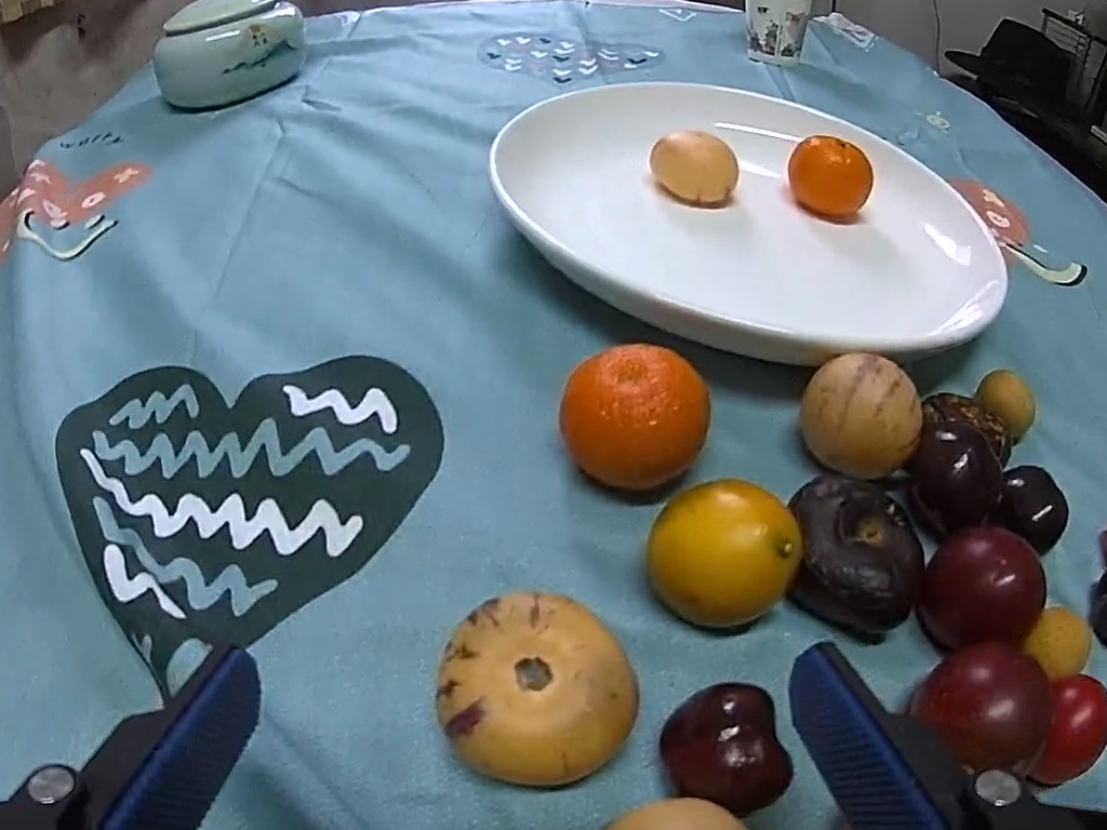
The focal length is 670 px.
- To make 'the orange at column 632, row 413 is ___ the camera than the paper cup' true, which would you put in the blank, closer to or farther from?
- closer to
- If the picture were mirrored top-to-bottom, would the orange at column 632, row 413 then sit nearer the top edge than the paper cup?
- yes
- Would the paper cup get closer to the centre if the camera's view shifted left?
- no
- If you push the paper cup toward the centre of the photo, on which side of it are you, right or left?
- right
